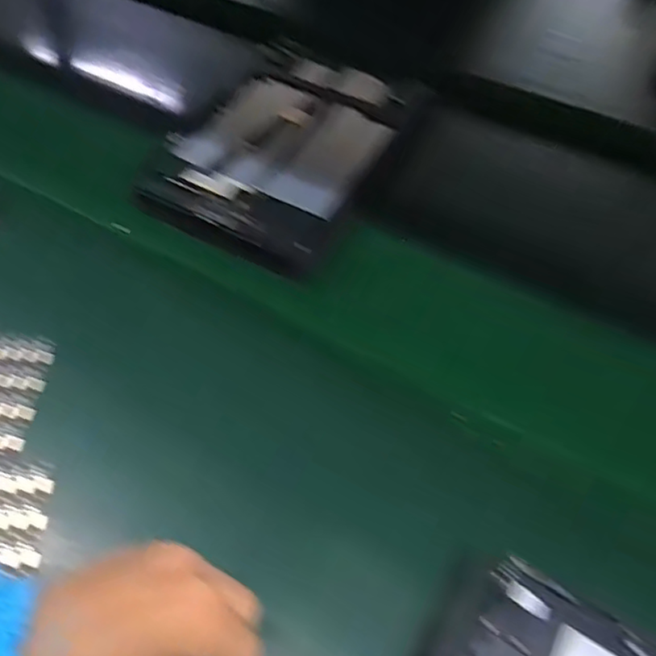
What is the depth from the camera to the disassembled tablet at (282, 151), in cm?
49.7
